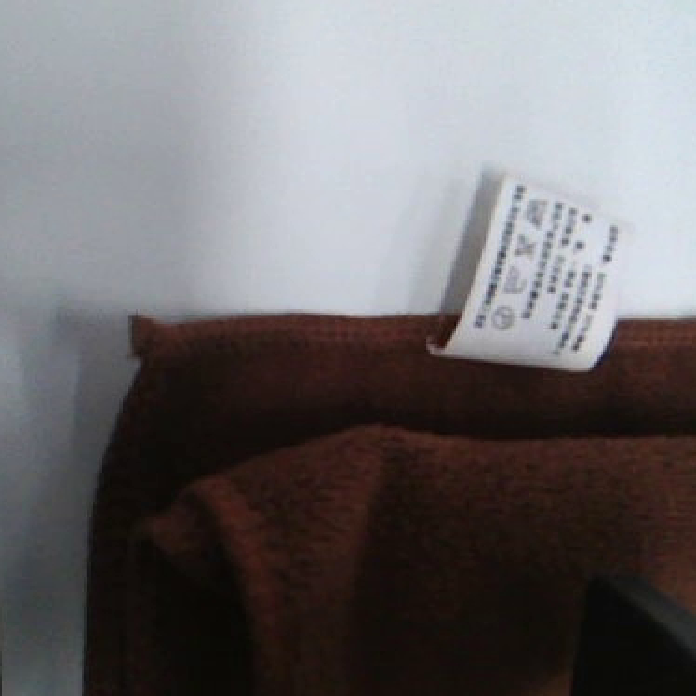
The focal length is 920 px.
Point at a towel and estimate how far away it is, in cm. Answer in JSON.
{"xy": [477, 613], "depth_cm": 12.6}
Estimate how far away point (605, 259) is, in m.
0.17
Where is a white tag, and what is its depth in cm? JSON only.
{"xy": [533, 276], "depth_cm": 16.2}
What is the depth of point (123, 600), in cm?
13.6
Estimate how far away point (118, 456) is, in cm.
13.7
